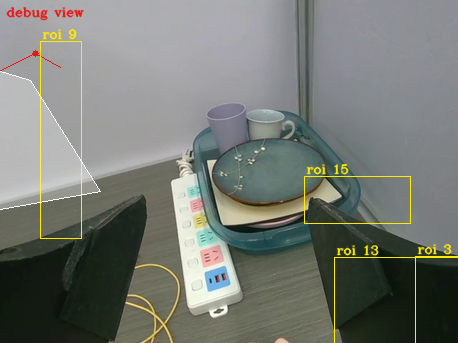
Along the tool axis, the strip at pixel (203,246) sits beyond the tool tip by 11.9 cm.
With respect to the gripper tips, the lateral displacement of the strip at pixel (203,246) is 4.2 cm left.
